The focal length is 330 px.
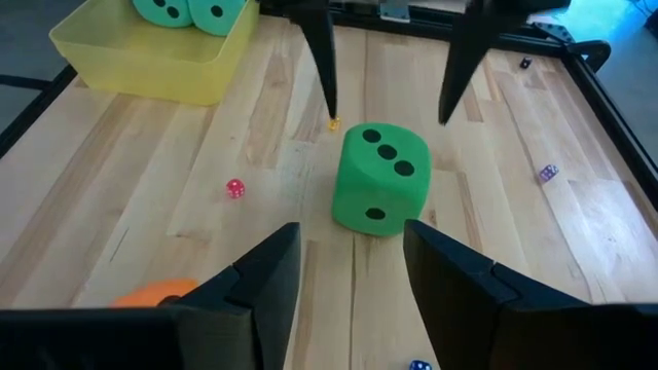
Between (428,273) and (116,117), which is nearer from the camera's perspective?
(428,273)

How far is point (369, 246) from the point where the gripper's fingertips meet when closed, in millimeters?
219

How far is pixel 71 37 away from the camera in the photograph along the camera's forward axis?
1.268 ft

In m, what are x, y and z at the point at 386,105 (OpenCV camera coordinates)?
(0.080, -0.107, 0.452)

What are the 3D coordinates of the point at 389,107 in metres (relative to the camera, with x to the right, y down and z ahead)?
(0.084, -0.104, 0.450)

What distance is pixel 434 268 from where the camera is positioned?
0.083 metres

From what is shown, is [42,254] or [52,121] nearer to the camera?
[42,254]

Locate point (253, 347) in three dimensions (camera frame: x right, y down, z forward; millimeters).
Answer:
(-13, 30, 61)

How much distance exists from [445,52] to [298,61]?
24.9cm

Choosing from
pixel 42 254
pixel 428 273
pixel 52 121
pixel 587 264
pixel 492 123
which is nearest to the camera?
pixel 428 273

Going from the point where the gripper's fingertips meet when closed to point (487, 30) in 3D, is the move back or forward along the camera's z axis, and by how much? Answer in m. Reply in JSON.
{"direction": "forward", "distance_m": 0.089}

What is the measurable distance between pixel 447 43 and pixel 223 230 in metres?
0.492

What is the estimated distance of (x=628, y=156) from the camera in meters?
0.432

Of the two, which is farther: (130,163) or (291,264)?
(130,163)

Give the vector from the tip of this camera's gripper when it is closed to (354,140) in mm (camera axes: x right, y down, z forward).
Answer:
(13, -57, 183)

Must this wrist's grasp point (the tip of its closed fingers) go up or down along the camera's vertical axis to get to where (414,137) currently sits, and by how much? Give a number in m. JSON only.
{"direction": "up", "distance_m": 0.061}

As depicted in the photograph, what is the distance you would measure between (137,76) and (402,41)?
405mm

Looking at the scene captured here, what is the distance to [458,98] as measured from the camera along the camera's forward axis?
0.228m

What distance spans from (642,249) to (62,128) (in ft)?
2.115

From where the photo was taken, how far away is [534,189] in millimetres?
389

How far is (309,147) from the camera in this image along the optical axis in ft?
1.280

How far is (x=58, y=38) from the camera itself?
14.48 inches

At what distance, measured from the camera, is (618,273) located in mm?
332

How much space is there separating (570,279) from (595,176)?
168 millimetres

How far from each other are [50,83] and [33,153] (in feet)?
0.384

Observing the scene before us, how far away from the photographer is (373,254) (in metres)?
0.317

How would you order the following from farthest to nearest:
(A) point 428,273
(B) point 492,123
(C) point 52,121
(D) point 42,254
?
(B) point 492,123 → (C) point 52,121 → (D) point 42,254 → (A) point 428,273
